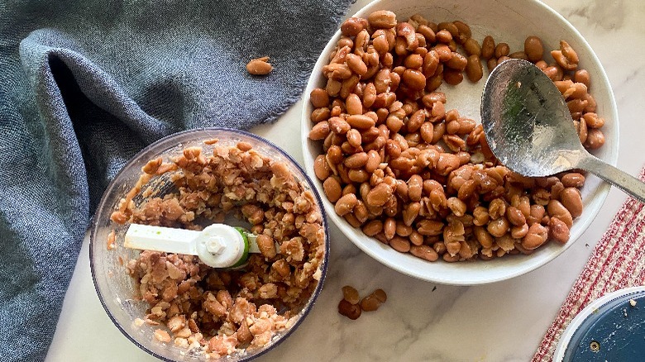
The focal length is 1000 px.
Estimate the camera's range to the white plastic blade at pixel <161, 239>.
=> 56.4 centimeters
